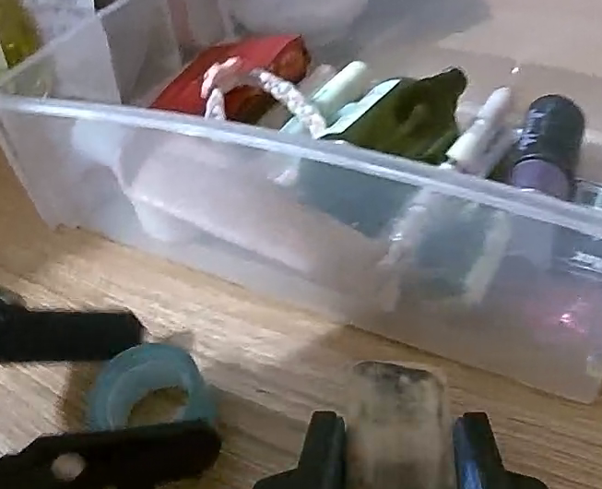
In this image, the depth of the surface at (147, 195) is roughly 19.9 centimeters.
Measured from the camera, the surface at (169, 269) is 22.8 centimeters away.
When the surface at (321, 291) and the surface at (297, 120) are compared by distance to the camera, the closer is the surface at (321, 291).
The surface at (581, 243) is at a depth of 11.1 centimeters.
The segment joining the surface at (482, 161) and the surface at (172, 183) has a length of 11.4 centimeters.
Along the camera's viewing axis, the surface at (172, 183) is 18.3 centimeters out.
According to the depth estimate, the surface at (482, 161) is 20.8 centimeters from the camera.
